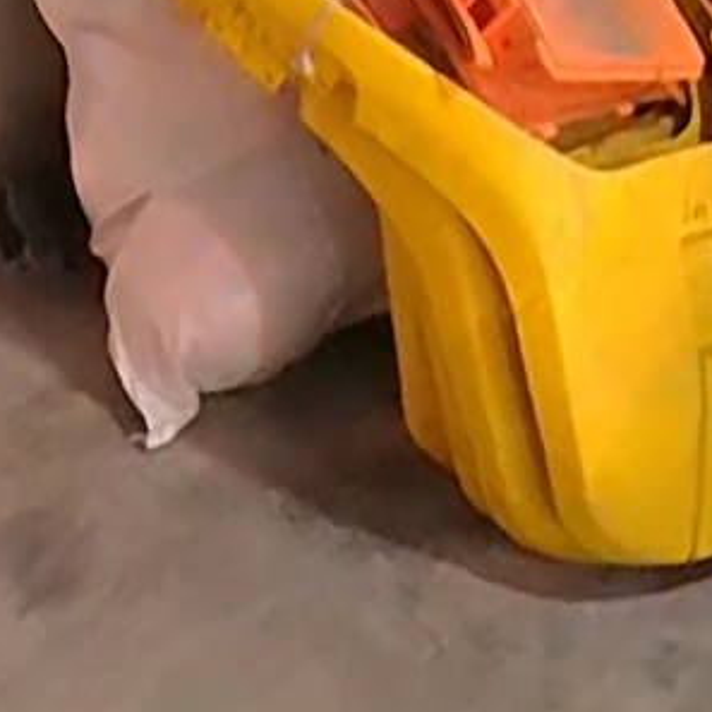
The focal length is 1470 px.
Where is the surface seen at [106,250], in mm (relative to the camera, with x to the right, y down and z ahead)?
(-287, -120, 1674)

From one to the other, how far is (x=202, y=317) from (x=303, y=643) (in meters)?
0.453

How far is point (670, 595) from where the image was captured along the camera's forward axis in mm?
1359

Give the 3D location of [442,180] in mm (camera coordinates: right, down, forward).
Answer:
(76, -155, 1307)

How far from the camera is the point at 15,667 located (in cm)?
127.0

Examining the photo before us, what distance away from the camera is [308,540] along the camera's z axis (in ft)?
4.548

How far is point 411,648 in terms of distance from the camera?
1274 millimetres

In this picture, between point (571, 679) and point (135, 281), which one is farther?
point (135, 281)

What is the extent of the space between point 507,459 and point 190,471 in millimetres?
331

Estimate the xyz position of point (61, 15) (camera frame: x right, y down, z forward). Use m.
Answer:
(-0.381, -0.440, 1.851)

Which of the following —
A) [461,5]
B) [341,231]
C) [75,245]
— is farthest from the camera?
[75,245]

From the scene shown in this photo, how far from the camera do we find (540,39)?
1214 mm

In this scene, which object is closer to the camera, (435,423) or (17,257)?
(435,423)

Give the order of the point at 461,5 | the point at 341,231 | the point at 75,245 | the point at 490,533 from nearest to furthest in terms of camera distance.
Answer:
the point at 461,5 → the point at 490,533 → the point at 341,231 → the point at 75,245

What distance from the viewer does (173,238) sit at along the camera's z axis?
160.0 cm

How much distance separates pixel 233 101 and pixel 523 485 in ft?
1.589

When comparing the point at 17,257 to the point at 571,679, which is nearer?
the point at 571,679

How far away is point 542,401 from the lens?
4.122ft

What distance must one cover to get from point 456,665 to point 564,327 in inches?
11.58

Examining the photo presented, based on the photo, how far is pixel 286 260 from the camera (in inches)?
61.78

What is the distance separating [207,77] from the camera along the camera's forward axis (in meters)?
1.492

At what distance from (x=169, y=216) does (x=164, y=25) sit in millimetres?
219

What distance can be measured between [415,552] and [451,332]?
20.4 centimetres
